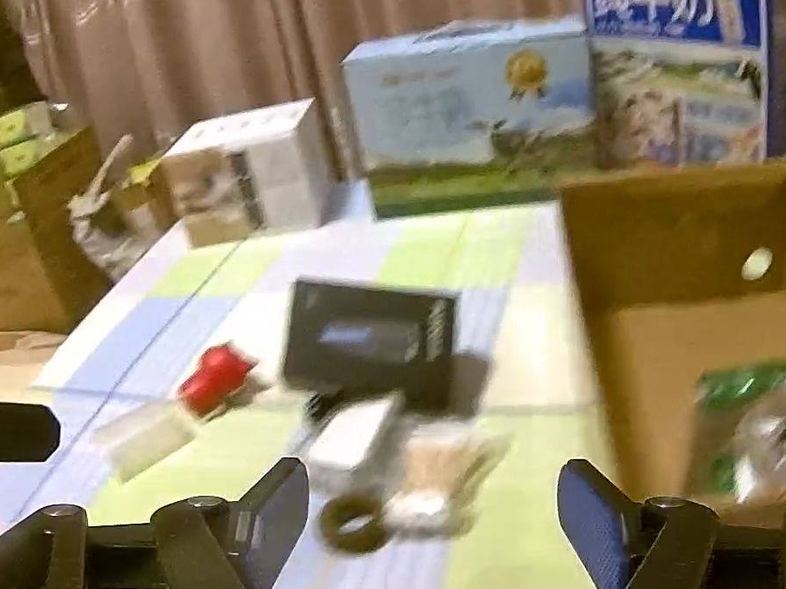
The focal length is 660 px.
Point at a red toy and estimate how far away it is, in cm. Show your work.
Pixel: (224, 368)
Opposite edges: (194, 413), (236, 350)
Apparent size = √((236 − 194)² + (413 − 350)²) = 76 px
Physical size ≈ 6.5 cm
Distance from the camera = focal length × physical size / apparent size = 660 × 6.5 / 76 = 56.4 cm
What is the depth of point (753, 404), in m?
0.38
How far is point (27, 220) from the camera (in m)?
1.16
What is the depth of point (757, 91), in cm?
58.7
